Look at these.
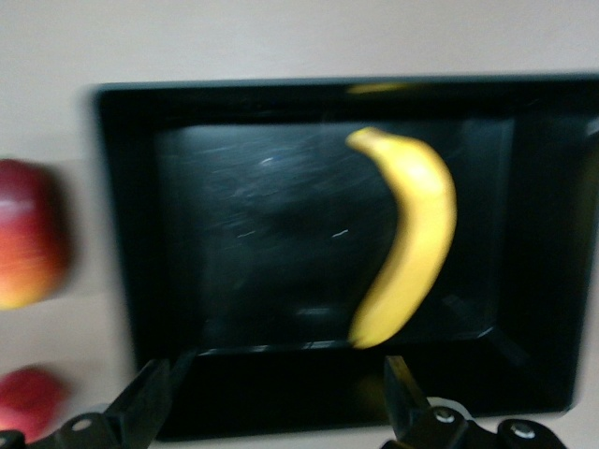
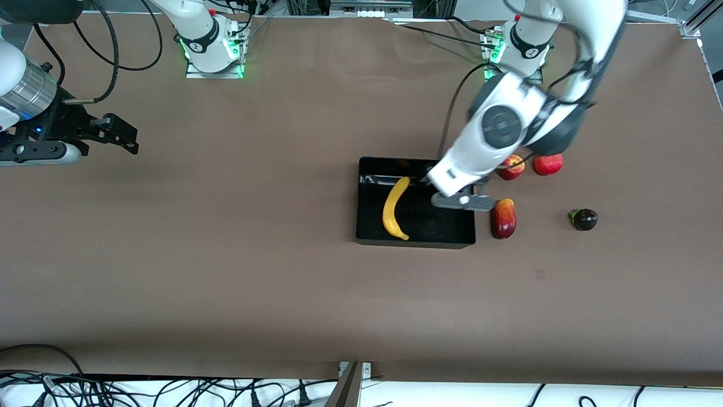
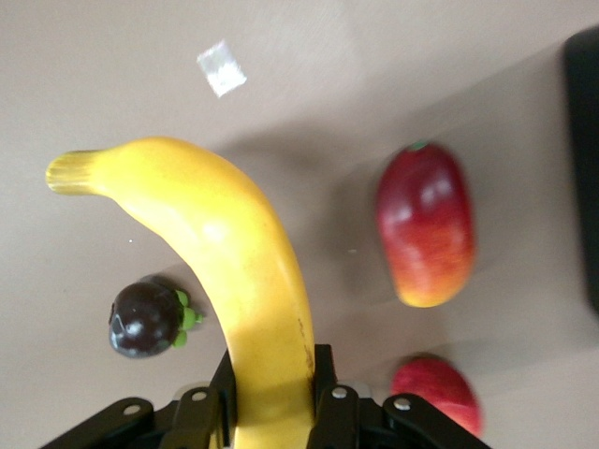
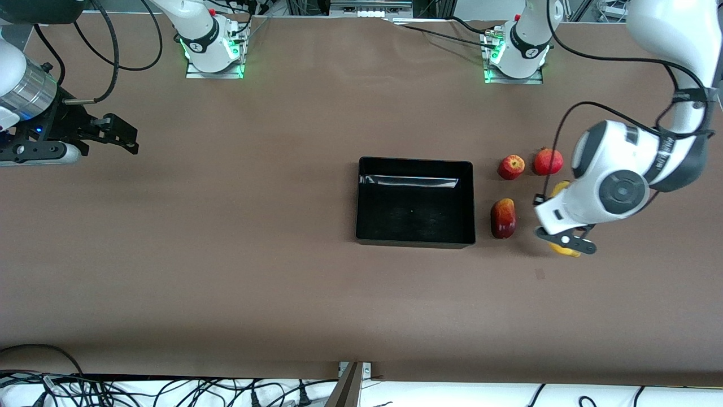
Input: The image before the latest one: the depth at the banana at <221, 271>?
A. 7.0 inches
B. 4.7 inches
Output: B
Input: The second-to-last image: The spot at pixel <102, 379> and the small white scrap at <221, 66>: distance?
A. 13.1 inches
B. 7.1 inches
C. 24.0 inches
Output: A
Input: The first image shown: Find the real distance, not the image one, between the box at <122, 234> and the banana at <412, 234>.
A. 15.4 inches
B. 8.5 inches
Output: B
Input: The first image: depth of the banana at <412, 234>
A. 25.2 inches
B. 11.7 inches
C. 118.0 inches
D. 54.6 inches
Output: B
